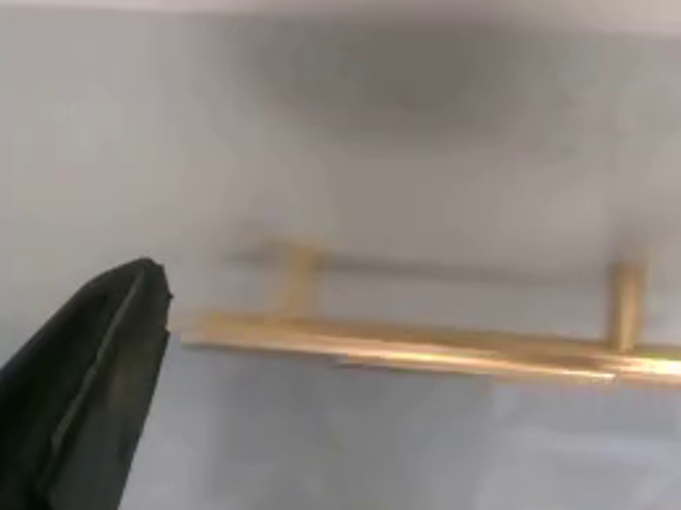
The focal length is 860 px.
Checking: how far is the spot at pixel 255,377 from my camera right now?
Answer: about 27.2 inches
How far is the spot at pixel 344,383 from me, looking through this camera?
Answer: about 26.8 inches
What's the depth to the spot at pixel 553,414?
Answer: about 25.5 inches
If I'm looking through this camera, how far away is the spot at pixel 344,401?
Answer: about 26.7 inches
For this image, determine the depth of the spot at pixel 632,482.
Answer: about 24.5 inches
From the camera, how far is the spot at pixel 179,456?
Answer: about 26.9 inches
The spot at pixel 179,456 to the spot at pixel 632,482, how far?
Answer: about 13.9 inches
